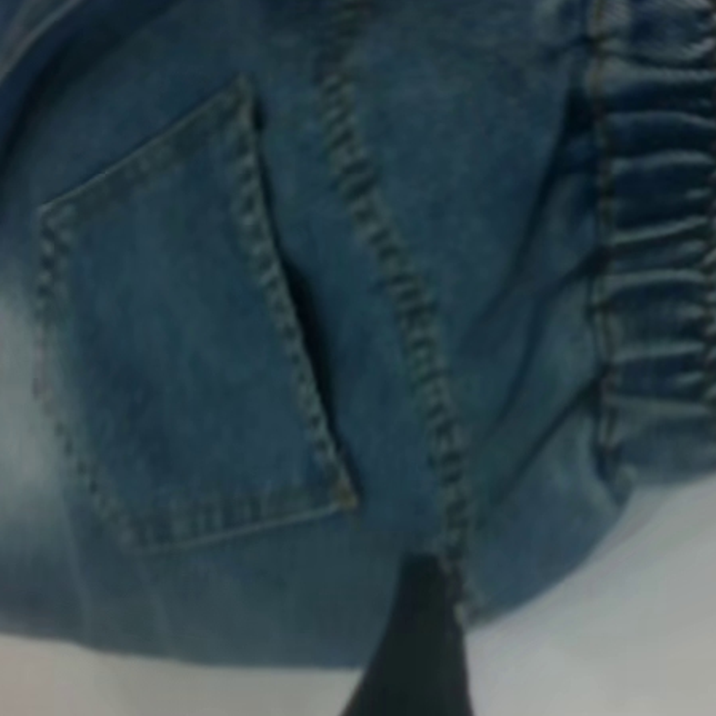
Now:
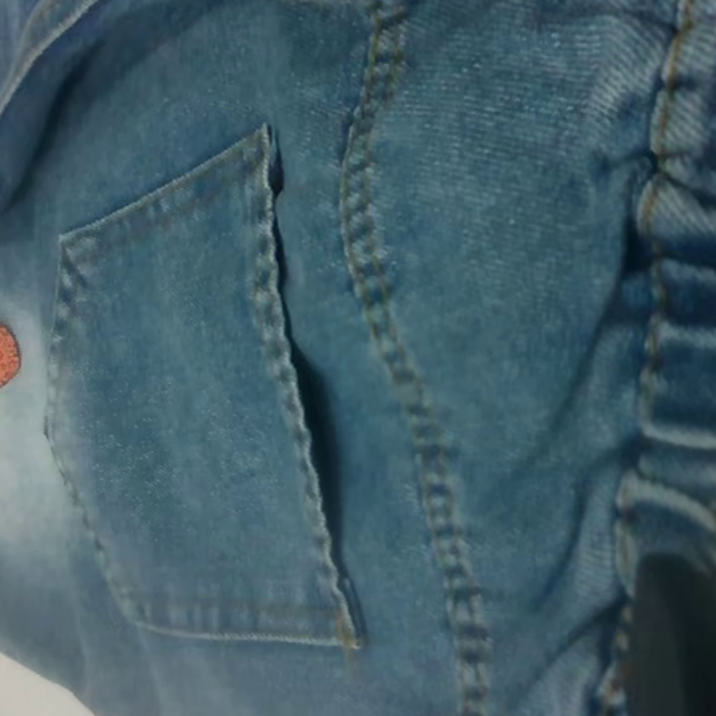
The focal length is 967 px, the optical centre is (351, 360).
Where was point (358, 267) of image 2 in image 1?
[342, 168]
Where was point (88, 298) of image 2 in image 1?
[69, 262]
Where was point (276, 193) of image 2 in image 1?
[259, 129]
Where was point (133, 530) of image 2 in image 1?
[129, 461]
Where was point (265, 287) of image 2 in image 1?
[252, 210]
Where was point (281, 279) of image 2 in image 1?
[267, 199]
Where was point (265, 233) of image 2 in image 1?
[249, 165]
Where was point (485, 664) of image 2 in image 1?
[465, 478]
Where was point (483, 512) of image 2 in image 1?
[461, 350]
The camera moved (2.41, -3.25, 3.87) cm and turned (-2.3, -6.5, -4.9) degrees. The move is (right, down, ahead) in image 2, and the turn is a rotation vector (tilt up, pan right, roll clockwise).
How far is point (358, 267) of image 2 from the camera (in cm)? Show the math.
Same point in image 1: (342, 168)
Lens distortion: small
Corrected for the turn = (342, 168) rotated by (2.3, 6.5, 4.9) degrees = (471, 131)
Shift in y = 131 - 267 = -136 px
Pixels from centre = 131 - 360 = -229 px
Depth = (focal length × move down - pixels from centre × move ahead) / shift = (967 × (-3.25) - (-229) × 3.87) / (-136) = (-3142.75 - (-886.23)) / (-136) = -2256.52 / (-136) = 16.6 cm
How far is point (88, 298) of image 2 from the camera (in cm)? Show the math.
Same point in image 1: (69, 262)
Lens distortion: small
Corrected for the turn = (69, 262) rotated by (2.3, 6.5, 4.9) degrees = (194, 207)
Shift in x = 194 - 88 = 106 px
Pixels from centre = 194 - 351 = -157 px
Depth = (focal length × move right - pixels from centre × move ahead) / shift = (967 × 2.41 - (-157) × 3.87) / 106 = (2330.47 - (-607.59)) / 106 = 2938.06 / 106 = 27.7 cm
